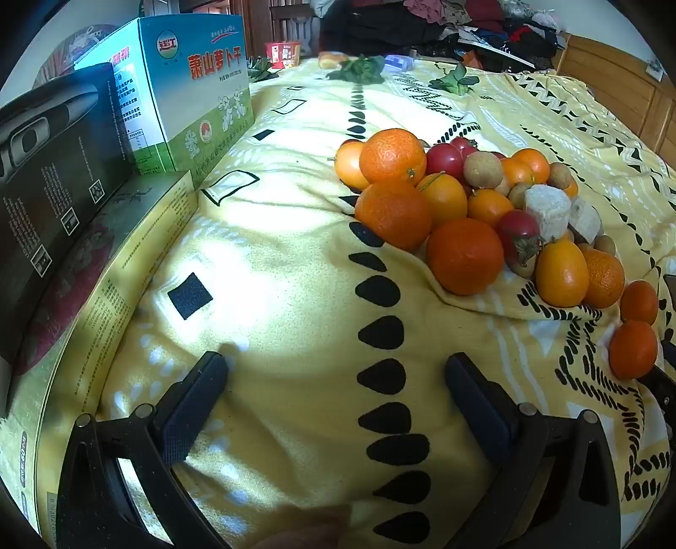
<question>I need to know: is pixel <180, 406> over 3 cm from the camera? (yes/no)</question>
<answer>yes</answer>
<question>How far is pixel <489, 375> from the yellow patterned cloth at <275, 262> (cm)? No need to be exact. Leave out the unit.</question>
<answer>11</answer>
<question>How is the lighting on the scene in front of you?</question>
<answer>The scene is well lit, with a bright shiny glare on part of the cloth.</answer>
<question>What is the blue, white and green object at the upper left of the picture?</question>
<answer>It is a cardboard box with red Chinese characters printed on it.</answer>
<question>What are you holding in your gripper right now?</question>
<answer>Nothing, the jaws are empty.</answer>
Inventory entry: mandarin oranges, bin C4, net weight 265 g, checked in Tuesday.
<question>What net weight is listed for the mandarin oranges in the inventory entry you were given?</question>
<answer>The listed net weight is 265 g.</answer>
